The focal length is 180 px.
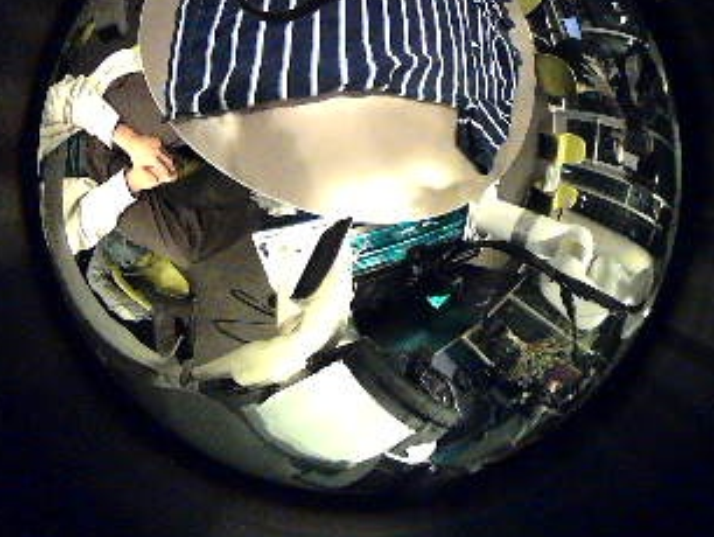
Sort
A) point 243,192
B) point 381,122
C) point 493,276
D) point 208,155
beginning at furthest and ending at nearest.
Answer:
point 243,192, point 493,276, point 381,122, point 208,155

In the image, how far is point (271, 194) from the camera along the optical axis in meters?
0.17

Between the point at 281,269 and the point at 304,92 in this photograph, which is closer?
the point at 304,92

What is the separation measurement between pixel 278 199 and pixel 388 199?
0.14m

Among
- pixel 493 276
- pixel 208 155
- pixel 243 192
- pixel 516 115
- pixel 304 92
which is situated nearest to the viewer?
pixel 304 92

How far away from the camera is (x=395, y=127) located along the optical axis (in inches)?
6.06

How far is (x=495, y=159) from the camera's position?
250 millimetres

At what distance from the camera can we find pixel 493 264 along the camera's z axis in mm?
2611

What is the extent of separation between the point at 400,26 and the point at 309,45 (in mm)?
121

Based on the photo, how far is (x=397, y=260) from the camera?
0.40m

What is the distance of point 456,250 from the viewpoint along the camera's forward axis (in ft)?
1.51

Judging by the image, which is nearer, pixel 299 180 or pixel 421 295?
pixel 299 180

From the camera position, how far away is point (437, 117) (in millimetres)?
159

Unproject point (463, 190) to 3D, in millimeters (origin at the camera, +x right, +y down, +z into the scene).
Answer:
(188, -117, 260)

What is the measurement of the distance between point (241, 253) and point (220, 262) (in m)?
0.19

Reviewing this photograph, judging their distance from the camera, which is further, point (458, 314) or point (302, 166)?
point (458, 314)

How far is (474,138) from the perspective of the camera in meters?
0.18

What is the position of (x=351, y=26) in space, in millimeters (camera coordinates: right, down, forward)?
(-8, -224, 58)

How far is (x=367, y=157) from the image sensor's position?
0.559 ft

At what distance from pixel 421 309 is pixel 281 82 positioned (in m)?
0.44

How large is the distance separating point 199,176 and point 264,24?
982 mm

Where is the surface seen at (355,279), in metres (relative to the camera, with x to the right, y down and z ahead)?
(-0.002, 0.022, 0.387)

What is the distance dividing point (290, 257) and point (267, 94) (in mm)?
229
